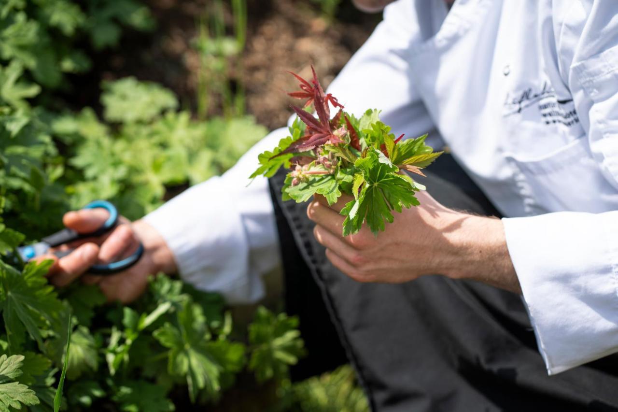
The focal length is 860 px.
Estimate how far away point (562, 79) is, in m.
0.844
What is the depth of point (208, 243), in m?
0.995
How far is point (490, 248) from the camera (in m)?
0.814
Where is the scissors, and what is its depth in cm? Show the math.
Pixel: (75, 236)
Edges: (17, 248), (141, 242)
Size in pixels = √((141 − 17)² + (248 − 242)²) = 124 px
True size ≈ 13.5 cm
Distance from the camera = focal length × true size ÷ size in pixels = 860 × 13.5 ÷ 124 = 93.6 cm
